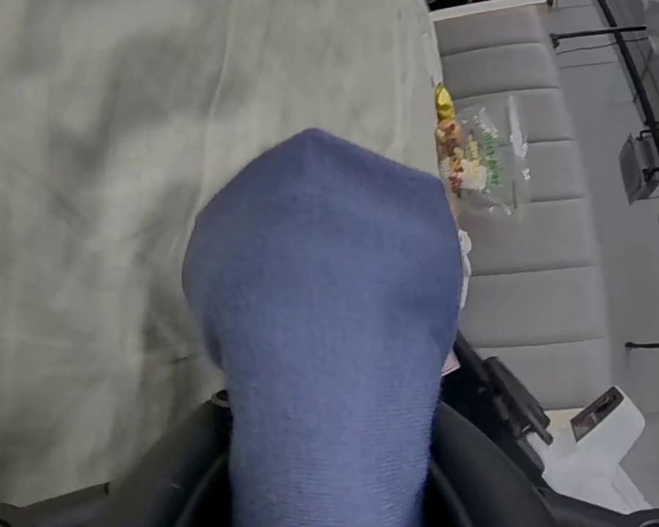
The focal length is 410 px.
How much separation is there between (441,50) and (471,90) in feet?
0.587

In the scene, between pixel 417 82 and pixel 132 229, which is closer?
pixel 132 229

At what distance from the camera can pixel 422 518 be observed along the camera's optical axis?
68 mm

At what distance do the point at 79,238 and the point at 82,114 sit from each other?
0.116 ft

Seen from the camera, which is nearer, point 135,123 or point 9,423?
point 9,423

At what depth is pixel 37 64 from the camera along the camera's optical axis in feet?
0.273

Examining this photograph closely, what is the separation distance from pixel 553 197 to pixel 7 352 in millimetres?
1026

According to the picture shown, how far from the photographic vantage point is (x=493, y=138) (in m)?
0.766

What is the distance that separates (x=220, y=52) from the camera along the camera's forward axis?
162 mm

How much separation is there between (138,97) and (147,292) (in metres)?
0.064

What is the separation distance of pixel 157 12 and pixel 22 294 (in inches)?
4.24

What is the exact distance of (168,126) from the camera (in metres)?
0.134

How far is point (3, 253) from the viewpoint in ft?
0.261

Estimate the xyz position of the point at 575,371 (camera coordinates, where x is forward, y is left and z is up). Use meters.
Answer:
(0.797, -0.530, -0.253)

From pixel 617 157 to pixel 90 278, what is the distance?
7.177 metres

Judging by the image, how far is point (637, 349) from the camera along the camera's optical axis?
4627 millimetres

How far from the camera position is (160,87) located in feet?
0.423

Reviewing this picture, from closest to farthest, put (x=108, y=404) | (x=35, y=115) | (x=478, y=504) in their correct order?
(x=478, y=504) → (x=35, y=115) → (x=108, y=404)

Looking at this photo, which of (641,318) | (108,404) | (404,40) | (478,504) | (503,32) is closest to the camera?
(478,504)

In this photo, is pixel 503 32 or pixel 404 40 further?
pixel 503 32

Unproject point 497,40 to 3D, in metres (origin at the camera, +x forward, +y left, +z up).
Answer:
(1.011, -0.491, 0.625)

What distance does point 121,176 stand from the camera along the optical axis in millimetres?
116

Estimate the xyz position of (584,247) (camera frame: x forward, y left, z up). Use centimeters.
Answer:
(84.9, -58.7, 1.9)
